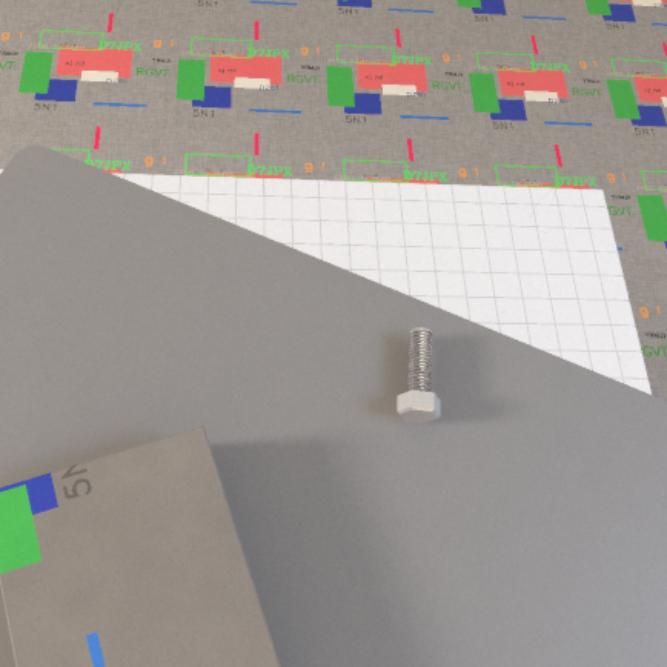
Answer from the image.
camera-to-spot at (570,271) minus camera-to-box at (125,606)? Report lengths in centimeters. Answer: 13.5 cm
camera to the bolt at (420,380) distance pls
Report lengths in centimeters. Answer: 36.8 cm
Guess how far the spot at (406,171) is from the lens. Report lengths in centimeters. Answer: 157.5 cm
